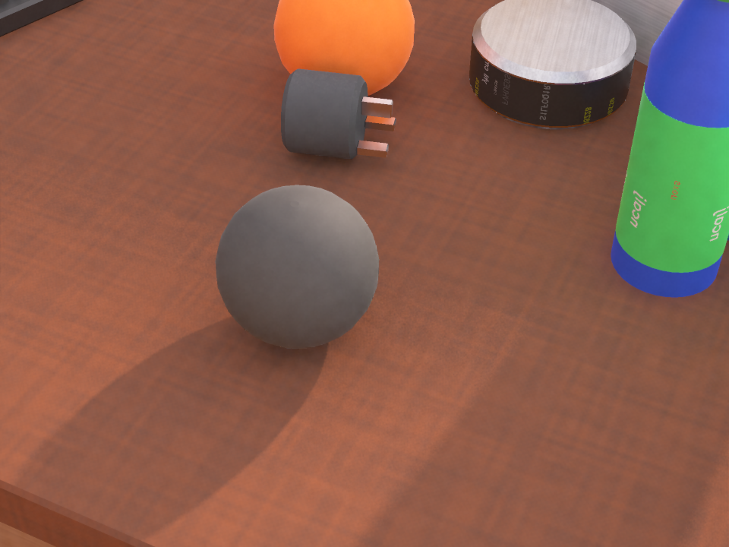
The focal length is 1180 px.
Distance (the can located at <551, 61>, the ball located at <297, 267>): 0.21m.
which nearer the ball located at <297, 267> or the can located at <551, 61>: The ball.
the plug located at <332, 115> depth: 0.56m.
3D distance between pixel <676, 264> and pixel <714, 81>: 0.09m.
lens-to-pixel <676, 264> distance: 0.51m.
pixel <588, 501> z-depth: 0.44m.
